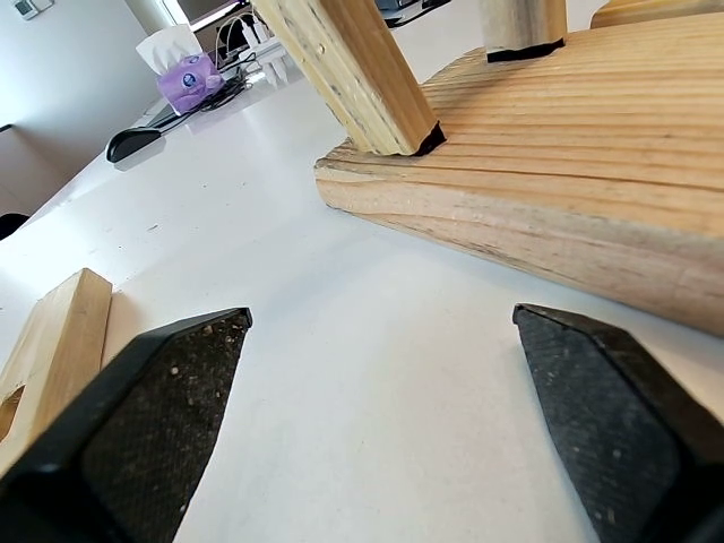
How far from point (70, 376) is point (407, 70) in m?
0.191

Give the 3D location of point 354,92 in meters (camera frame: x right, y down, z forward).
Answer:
(-0.007, -0.083, 0.141)

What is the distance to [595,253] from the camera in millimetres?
96

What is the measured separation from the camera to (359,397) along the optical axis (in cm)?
10.7

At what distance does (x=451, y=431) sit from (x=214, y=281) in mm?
149

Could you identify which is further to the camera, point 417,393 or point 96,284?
point 96,284

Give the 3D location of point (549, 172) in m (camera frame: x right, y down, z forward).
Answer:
(0.057, -0.039, 0.110)

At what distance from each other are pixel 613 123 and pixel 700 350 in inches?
3.06

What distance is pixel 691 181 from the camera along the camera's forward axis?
0.087 metres

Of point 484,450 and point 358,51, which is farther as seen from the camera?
point 358,51

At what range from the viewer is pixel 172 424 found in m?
0.065

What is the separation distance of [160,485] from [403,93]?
0.147 m

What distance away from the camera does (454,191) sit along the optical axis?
4.83 inches

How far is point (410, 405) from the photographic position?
0.099 metres

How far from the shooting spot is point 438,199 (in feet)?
0.428

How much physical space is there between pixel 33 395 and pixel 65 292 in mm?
86

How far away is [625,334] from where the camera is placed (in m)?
0.066

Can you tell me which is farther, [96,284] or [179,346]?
[96,284]

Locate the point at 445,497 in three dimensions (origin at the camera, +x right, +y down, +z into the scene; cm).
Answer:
(1.7, 4.8, 8.1)

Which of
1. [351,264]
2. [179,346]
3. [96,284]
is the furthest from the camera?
[96,284]

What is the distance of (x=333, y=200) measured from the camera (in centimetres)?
19.1

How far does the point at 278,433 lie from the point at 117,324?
5.60 inches

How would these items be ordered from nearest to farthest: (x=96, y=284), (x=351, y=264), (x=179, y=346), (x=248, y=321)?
(x=179, y=346) < (x=248, y=321) < (x=351, y=264) < (x=96, y=284)
